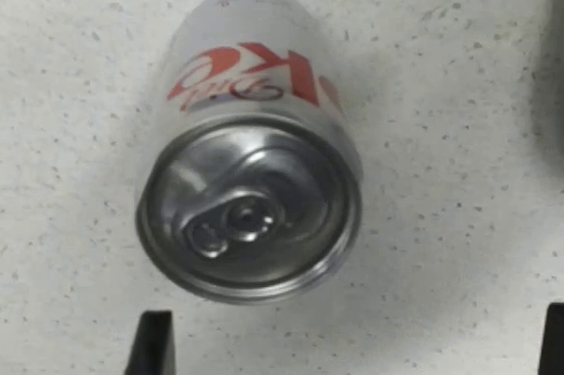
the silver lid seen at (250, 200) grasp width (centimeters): 5.1
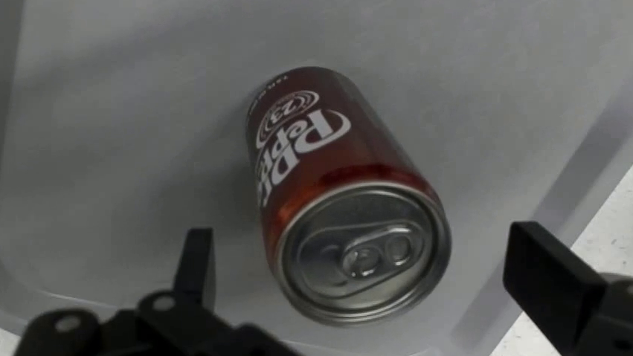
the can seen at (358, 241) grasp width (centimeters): 5.0
